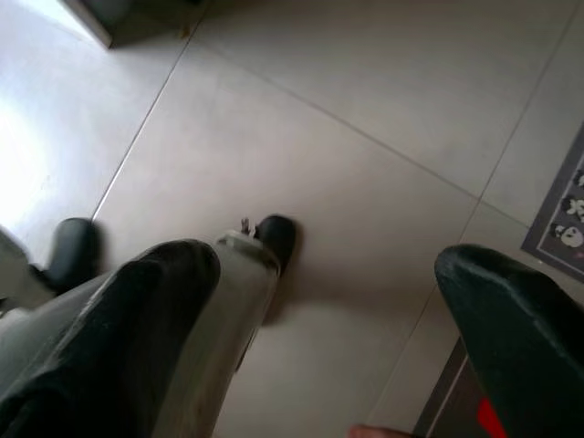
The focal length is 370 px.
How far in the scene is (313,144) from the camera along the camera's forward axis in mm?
628

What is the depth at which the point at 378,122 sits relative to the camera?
0.636 meters

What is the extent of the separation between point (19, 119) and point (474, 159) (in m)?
0.777

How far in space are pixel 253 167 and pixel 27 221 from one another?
387mm

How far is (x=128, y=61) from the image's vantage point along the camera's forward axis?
1.983 ft

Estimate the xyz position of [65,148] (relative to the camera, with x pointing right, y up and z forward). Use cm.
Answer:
(-37.6, 11.3, 60.8)

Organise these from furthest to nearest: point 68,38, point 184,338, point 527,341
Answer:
point 68,38 > point 184,338 > point 527,341

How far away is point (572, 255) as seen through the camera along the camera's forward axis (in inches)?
26.77

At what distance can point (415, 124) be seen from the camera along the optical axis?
642 mm

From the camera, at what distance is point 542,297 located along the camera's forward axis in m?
0.067

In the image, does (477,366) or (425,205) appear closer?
(477,366)

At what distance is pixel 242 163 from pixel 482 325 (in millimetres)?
566

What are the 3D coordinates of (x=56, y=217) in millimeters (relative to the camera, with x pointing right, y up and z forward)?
(-396, -2, 615)

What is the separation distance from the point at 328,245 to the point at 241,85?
0.308 meters

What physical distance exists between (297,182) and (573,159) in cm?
50.8

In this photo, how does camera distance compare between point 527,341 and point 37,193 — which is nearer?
point 527,341

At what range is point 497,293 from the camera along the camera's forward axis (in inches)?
2.96

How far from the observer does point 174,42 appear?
1.993ft

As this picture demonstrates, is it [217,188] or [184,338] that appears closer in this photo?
[184,338]

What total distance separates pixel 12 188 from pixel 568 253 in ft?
3.230

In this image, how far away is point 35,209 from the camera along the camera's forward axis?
0.613 metres

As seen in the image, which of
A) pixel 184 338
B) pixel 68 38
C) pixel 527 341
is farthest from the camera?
pixel 68 38

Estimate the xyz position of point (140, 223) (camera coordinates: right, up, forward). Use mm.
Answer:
(-255, -11, 620)
